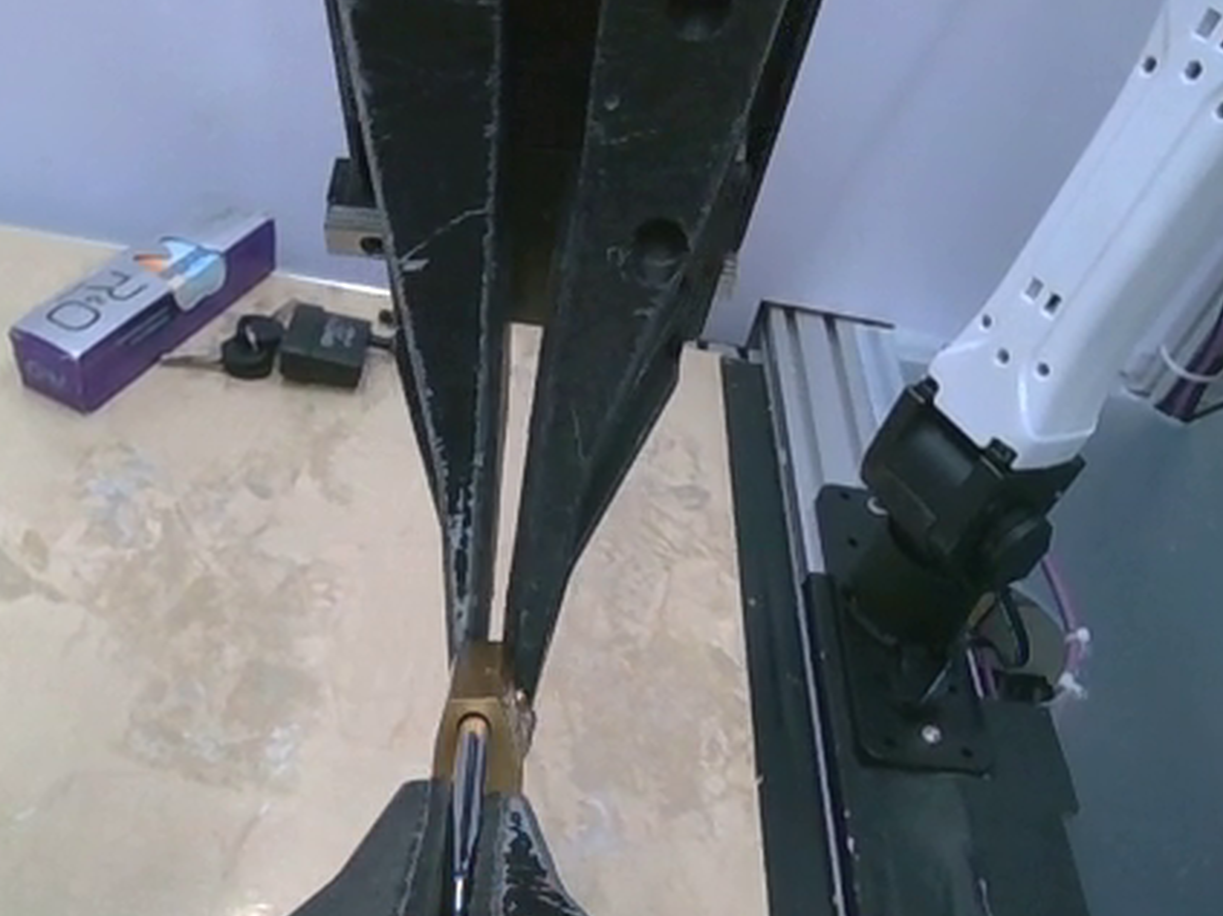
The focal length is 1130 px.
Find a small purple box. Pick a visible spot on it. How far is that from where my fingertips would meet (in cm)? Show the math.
Where the fingertips would meet: pixel (464, 814), depth ≈ 14.8 cm
Small purple box: pixel (125, 316), depth ≈ 63.0 cm
Forward = object depth - fingertip depth = 63.0 - 14.8 = 48.2 cm
Right of the fingertips ≈ -21.7 cm
Down from the fingertips ≈ -19.9 cm
Distance = √(forward² + right² + down²) = √(48.2² + (-21.7)² + (-19.9)²) = 56.5 cm
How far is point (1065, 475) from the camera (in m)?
0.507
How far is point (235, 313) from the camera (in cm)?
71.3
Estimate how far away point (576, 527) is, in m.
0.178
